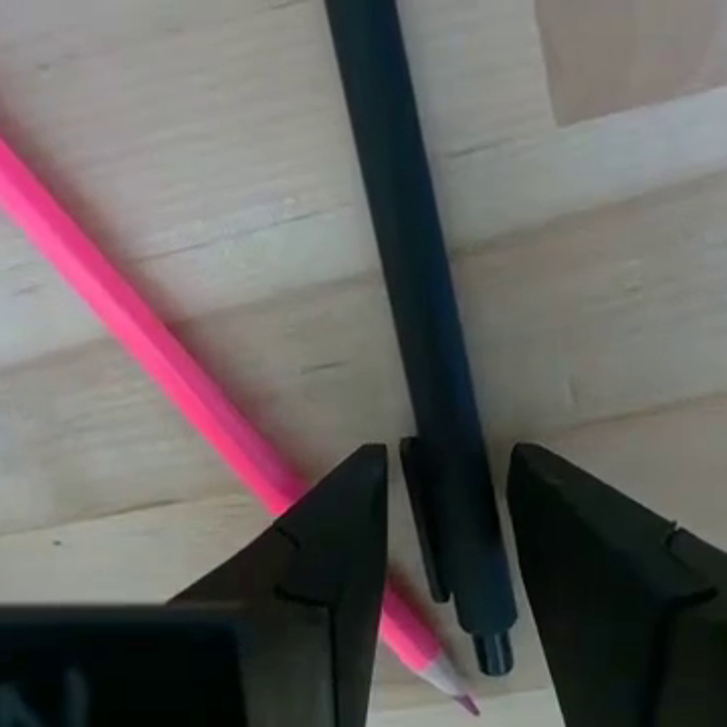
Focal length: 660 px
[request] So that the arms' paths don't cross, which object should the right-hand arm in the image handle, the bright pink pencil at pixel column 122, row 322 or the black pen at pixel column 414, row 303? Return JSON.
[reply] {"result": "the black pen"}
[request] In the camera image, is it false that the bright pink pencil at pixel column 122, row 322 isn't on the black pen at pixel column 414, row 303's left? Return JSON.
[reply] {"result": "yes"}
